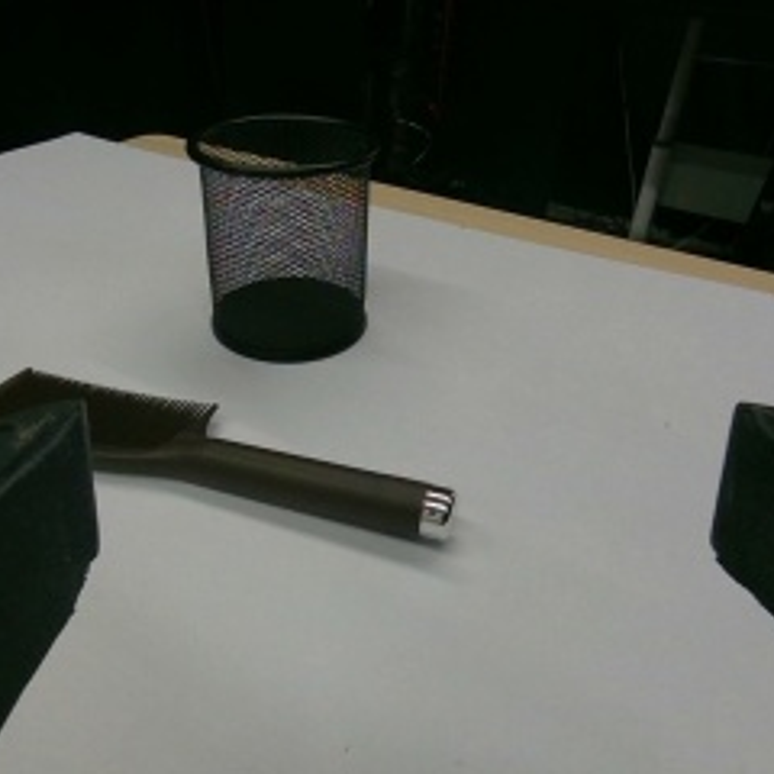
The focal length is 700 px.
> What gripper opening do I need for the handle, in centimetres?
2cm
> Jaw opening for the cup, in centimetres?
7cm
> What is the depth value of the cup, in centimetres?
36cm
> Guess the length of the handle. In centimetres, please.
11cm
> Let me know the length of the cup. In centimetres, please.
13cm
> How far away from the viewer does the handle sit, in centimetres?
25cm
